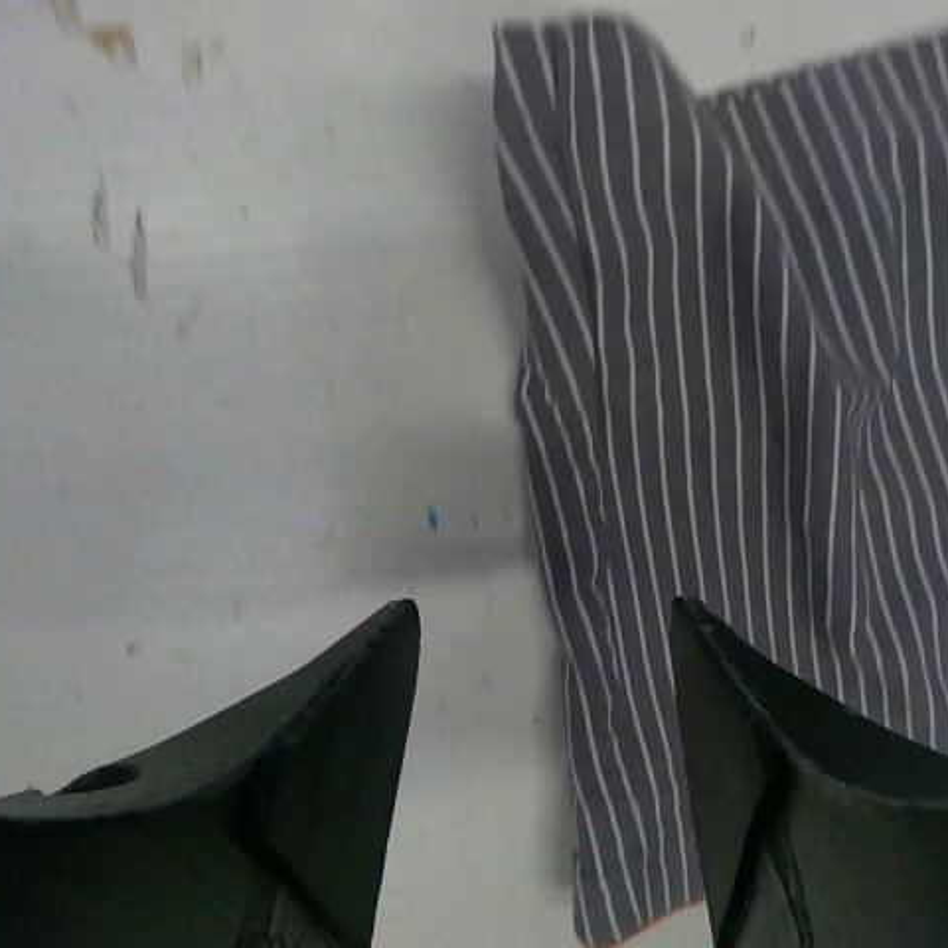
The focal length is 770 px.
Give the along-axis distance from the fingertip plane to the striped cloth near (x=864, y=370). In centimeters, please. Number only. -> 7.3
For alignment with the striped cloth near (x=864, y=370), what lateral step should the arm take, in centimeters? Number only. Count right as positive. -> 8.0
